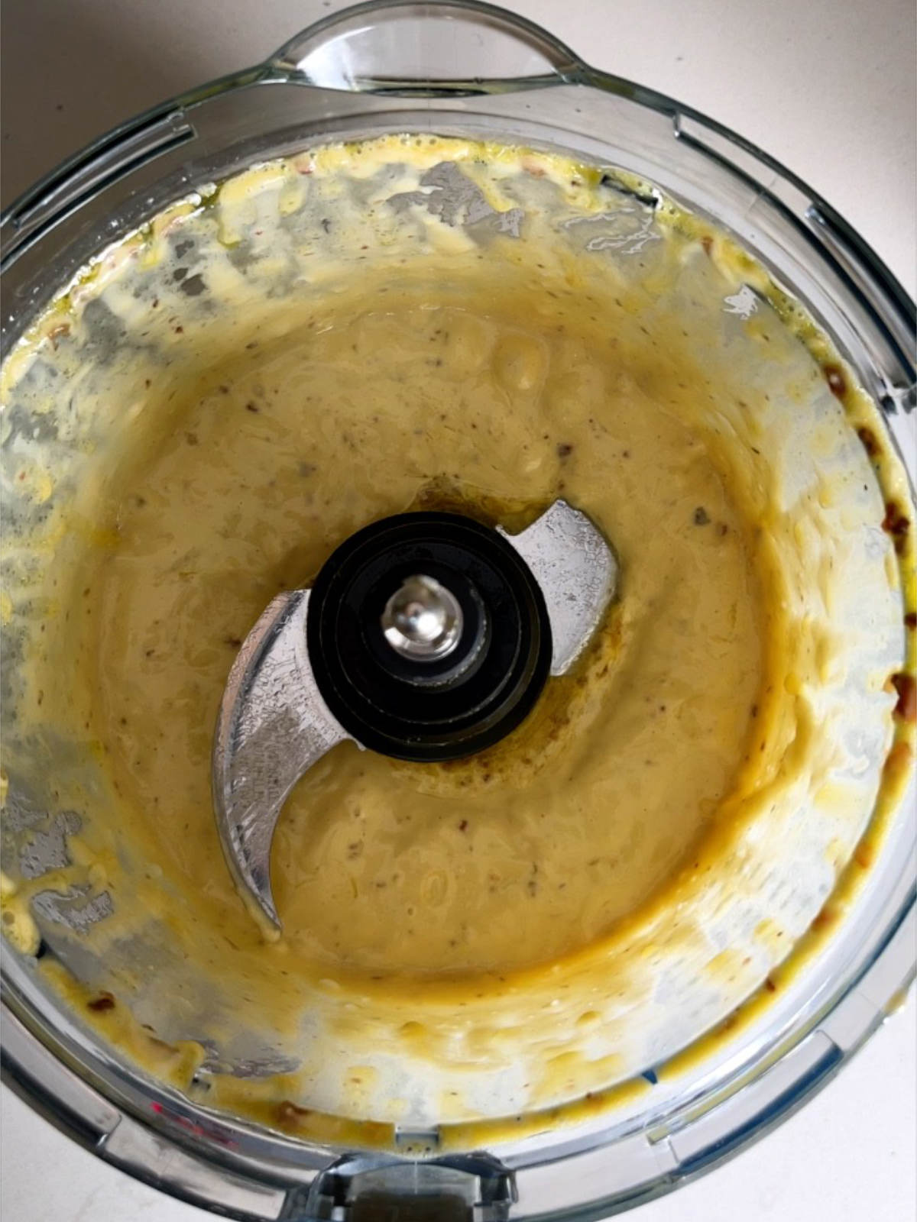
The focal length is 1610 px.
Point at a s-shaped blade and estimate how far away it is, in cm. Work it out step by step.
Pixel: (297, 706)
Edges: (213, 787), (598, 531)
Size in pixels = sqrt((598 - 213)**2 + (787 - 531)**2) = 462 px
Actual size ~ 10.1 cm
Distance from the camera = focal length * actual size / size in pixels = 1610 * 10.1 / 462 = 35.2 cm
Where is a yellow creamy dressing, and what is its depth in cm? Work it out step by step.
Pixel: (373, 462)
Edges: (295, 321), (578, 946)
Size in pixels = sqrt((578 - 295)**2 + (946 - 321)**2) = 686 px
Actual size ~ 14.9 cm
Distance from the camera = focal length * actual size / size in pixels = 1610 * 14.9 / 686 = 35.0 cm
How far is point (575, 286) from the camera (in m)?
0.339
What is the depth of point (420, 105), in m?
0.315
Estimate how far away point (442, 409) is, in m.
0.345
